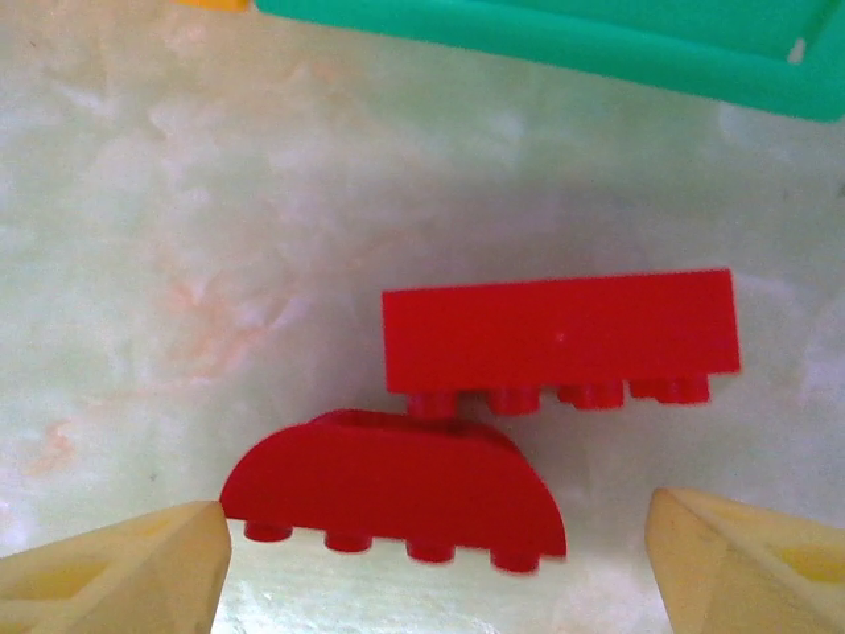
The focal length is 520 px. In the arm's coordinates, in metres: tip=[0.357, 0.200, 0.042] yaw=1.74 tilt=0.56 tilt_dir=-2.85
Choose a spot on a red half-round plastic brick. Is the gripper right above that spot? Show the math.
Red half-round plastic brick: at (390, 482)
Where the gripper would land: (435, 519)
Error right in the image: about -0.008 m
Error up in the image: about 0.006 m
Image right, in the arm's axes = (cos(yaw), sin(yaw)) = (cos(1.74), sin(1.74)) = (-0.168, 0.986)
Image up, in the arm's axes = (-sin(yaw), cos(yaw)) = (-0.986, -0.168)
Move = error right * image right + error up * image up = -0.008 * (-0.168, 0.986) + 0.006 * (-0.986, -0.168) = (-0.005, -0.009) m
New position = tip + move = (0.357, 0.200) + (-0.005, -0.009) = (0.352, 0.191) m
Distance to move = sqrt((-0.005)^2 + (-0.009)^2) = 0.010 m
Lined up (within 0.02 m)? 0.010 < 0.02, so yes
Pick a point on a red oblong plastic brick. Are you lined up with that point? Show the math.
Red oblong plastic brick: at (561, 332)
Where the gripper would land: (435, 519)
Error right in the image: about 0.024 m
Error up in the image: about 0.032 m
Image right, in the arm's axes = (cos(yaw), sin(yaw)) = (cos(1.74), sin(1.74)) = (-0.168, 0.986)
Image up, in the arm's axes = (-sin(yaw), cos(yaw)) = (-0.986, -0.168)
Move = error right * image right + error up * image up = 0.024 * (-0.168, 0.986) + 0.032 * (-0.986, -0.168) = (-0.036, 0.018) m
New position = tip + move = (0.357, 0.200) + (-0.036, 0.018) = (0.321, 0.218) m
Distance to move = sqrt((-0.036)^2 + 0.018^2) = 0.040 m
Lined up (within 0.02 m)? 0.040 >= 0.02, so no
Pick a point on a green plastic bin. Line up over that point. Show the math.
Green plastic bin: at (594, 40)
Where the gripper would land: (435, 519)
Error right in the image: about 0.033 m
Error up in the image: about 0.087 m
Image right, in the arm's axes = (cos(yaw), sin(yaw)) = (cos(1.74), sin(1.74)) = (-0.168, 0.986)
Image up, in the arm's axes = (-sin(yaw), cos(yaw)) = (-0.986, -0.168)
Move = error right * image right + error up * image up = 0.033 * (-0.168, 0.986) + 0.087 * (-0.986, -0.168) = (-0.091, 0.018) m
New position = tip + move = (0.357, 0.200) + (-0.091, 0.018) = (0.266, 0.218) m
Distance to move = sqrt((-0.091)^2 + 0.018^2) = 0.093 m
Lined up already (within 0.02 m)? 0.093 >= 0.02, so no
